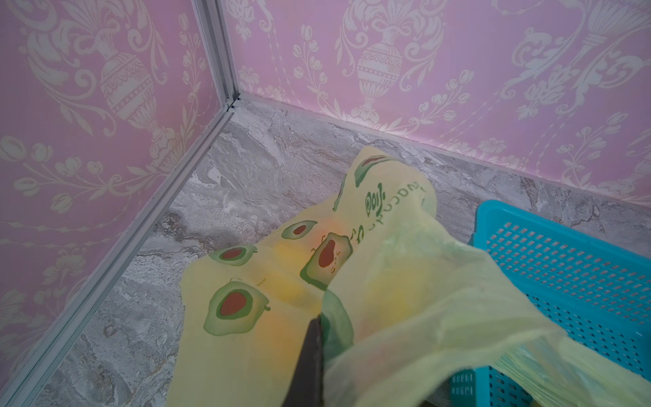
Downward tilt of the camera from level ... 57°
